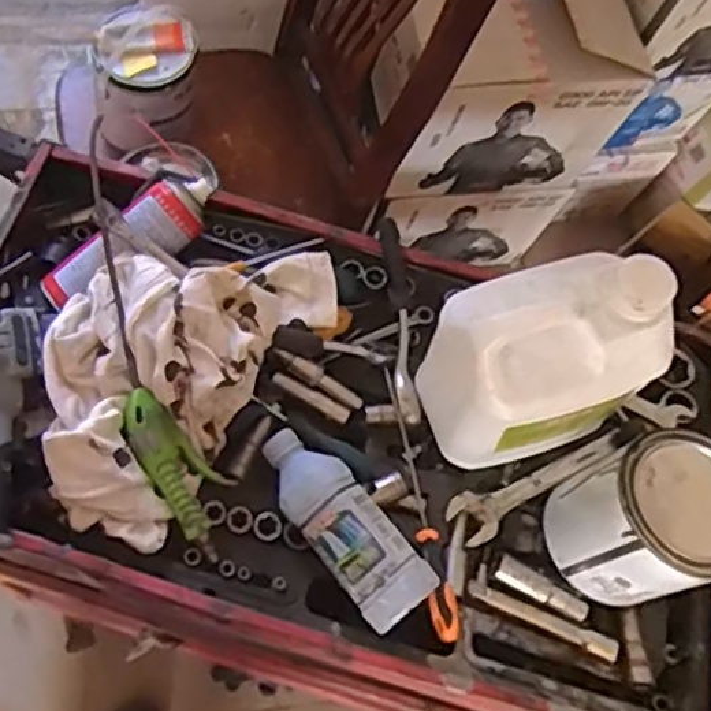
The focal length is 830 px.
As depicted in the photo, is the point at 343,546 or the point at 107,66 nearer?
the point at 343,546

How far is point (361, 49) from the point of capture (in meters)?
1.141

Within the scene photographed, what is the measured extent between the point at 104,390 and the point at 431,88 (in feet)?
1.910

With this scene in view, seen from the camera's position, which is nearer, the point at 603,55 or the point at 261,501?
the point at 261,501

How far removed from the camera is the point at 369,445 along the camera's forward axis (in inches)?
30.51

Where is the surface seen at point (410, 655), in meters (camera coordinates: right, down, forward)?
(0.040, 0.236, 0.706)

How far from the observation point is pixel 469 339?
60.0 centimetres

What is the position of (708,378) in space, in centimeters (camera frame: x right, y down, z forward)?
(32.9, 1.7, 84.4)

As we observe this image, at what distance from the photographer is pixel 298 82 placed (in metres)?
1.386

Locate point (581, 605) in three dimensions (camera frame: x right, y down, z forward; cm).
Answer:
(18.2, 20.2, 74.9)

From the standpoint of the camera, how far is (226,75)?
4.523ft

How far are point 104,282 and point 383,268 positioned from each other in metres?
0.275

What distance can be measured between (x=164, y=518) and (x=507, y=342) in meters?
0.315

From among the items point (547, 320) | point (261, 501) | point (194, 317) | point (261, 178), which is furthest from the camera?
point (261, 178)

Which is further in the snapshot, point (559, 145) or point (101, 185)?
point (559, 145)

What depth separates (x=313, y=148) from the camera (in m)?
1.332

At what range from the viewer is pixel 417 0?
103.7 centimetres

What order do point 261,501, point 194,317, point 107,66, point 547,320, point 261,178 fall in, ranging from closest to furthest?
point 547,320, point 194,317, point 261,501, point 107,66, point 261,178

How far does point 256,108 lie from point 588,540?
0.924 meters

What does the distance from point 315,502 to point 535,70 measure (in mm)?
792

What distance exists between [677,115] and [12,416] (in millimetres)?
1333

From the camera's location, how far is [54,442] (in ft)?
2.081

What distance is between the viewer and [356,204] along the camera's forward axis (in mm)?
1248
